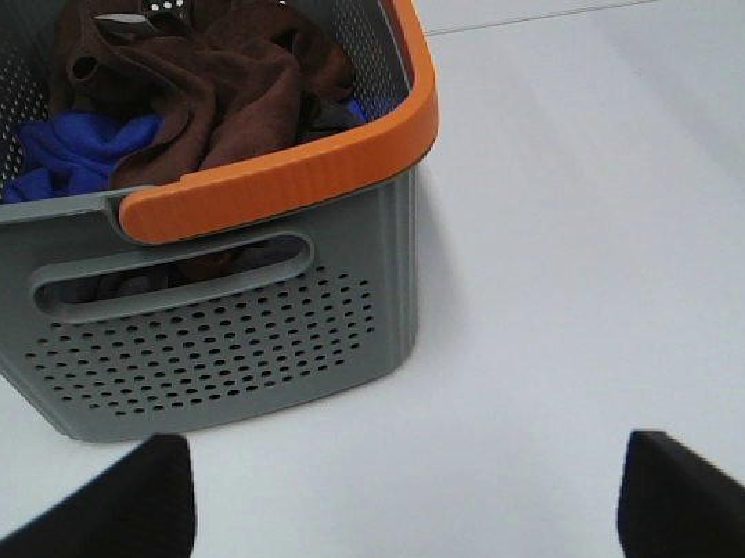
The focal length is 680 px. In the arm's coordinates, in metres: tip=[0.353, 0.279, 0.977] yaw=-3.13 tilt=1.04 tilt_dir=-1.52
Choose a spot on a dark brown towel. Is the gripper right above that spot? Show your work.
Dark brown towel: at (208, 76)
Where the gripper would land: below the image
Offset right in the image: about -0.142 m
Offset up in the image: about 0.363 m
Image right, in the arm's axes = (cos(yaw), sin(yaw)) = (cos(-3.13), sin(-3.13)) = (-1.000, -0.012)
Image up, in the arm's axes = (-sin(yaw), cos(yaw)) = (0.012, -1.000)
Move = offset right * image right + offset up * image up = -0.142 * (-1.000, -0.012) + 0.363 * (0.012, -1.000) = (0.146, -0.361) m
Target = tip + move = (0.353, 0.279) + (0.146, -0.361) = (0.499, -0.082) m
Length of the move = sqrt(0.146^2 + (-0.361)^2) = 0.389 m
Lined up (within 0.02 m)? 0.389 >= 0.02, so no
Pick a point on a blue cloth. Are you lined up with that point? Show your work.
Blue cloth: at (83, 146)
Where the gripper would land: below the image
Offset right in the image: about -0.218 m
Offset up in the image: about 0.311 m
Image right, in the arm's axes = (cos(yaw), sin(yaw)) = (cos(-3.13), sin(-3.13)) = (-1.000, -0.012)
Image up, in the arm's axes = (-sin(yaw), cos(yaw)) = (0.012, -1.000)
Move = offset right * image right + offset up * image up = -0.218 * (-1.000, -0.012) + 0.311 * (0.012, -1.000) = (0.222, -0.308) m
Target = tip + move = (0.353, 0.279) + (0.222, -0.308) = (0.575, -0.029) m
Length of the move = sqrt(0.222^2 + (-0.308)^2) = 0.380 m
Lined up (within 0.02 m)? 0.380 >= 0.02, so no
